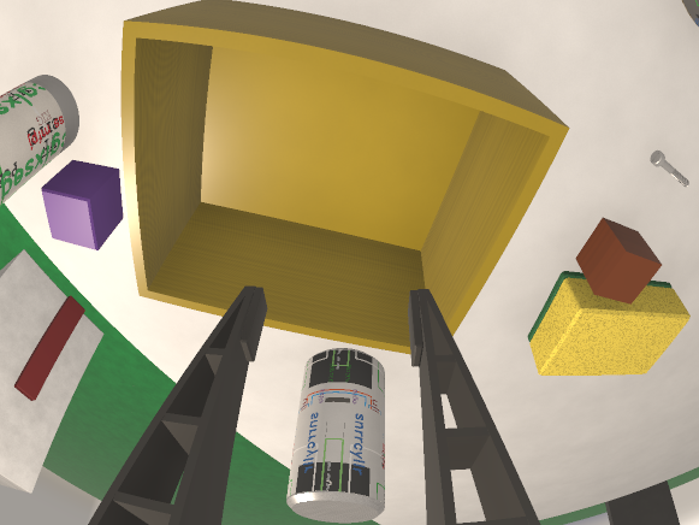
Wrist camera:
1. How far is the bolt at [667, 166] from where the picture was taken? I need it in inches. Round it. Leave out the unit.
7
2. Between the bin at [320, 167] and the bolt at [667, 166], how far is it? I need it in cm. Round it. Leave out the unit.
21
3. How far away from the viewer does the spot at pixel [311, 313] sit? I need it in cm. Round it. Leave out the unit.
19
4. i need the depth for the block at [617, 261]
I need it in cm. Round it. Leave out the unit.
20
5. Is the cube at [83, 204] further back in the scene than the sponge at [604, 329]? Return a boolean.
False
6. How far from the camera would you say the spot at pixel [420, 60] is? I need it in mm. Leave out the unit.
127
